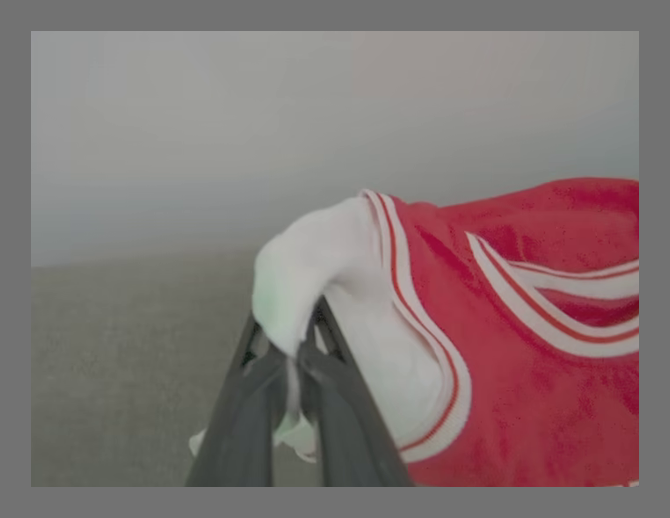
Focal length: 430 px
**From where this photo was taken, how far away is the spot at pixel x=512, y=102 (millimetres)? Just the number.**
342

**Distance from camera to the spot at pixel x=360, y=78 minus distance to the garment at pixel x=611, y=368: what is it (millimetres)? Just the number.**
64

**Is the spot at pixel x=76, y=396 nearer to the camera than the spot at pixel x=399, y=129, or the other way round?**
spot at pixel x=76, y=396

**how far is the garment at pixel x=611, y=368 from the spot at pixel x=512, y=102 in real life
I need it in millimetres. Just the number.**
202

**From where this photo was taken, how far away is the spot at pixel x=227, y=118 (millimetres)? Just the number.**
327

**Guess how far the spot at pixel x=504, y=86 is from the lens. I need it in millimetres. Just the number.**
333

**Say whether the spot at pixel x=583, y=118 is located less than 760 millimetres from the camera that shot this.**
yes

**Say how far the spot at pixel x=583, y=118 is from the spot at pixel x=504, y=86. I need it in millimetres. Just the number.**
78

